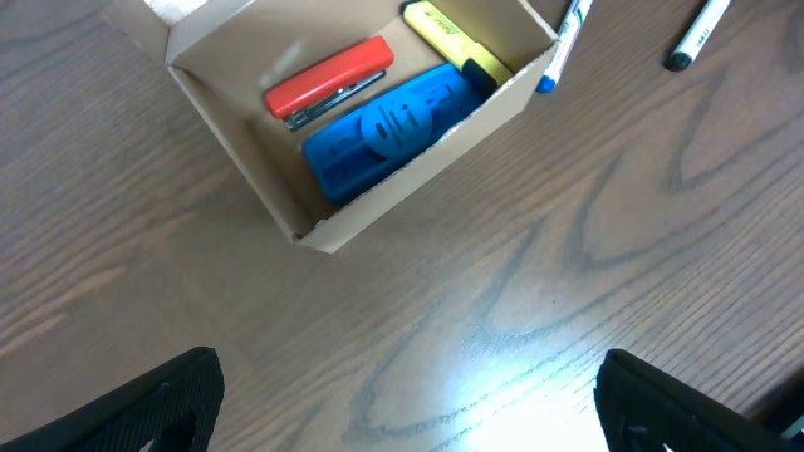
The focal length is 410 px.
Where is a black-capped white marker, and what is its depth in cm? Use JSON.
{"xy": [699, 33], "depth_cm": 31.2}
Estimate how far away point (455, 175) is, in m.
0.33
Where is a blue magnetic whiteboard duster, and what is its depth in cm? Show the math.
Pixel: (390, 131)
Opposite edges: (317, 177), (466, 82)
Span in the image = √((466 − 317)² + (177 − 82)²) = 177 px
True span ≈ 13.5 cm
Depth = focal length × true span / span in the image = 410 × 13.5 / 177 = 31.3 cm
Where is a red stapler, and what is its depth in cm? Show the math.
Pixel: (333, 80)
Opposite edges: (274, 114), (390, 48)
Span in the image = √((390 − 274)² + (114 − 48)²) = 133 px
True span ≈ 10.1 cm
Depth = focal length × true span / span in the image = 410 × 10.1 / 133 = 31.1 cm
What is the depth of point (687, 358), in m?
0.30
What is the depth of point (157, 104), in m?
0.35
